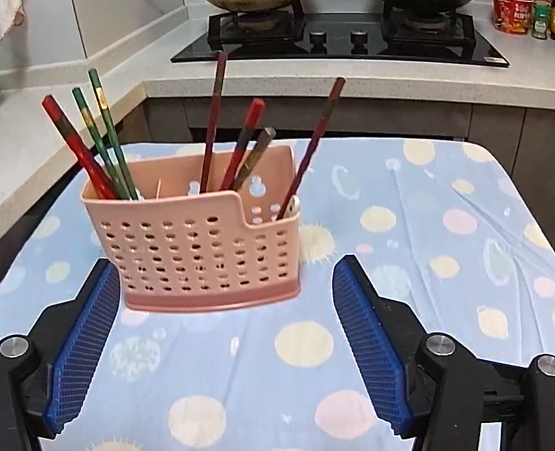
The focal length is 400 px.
depth to point <459, 304> (cm) ... 38.6
depth to point <528, 141> (cm) ... 71.3
depth to point <516, 185> (cm) ... 78.3
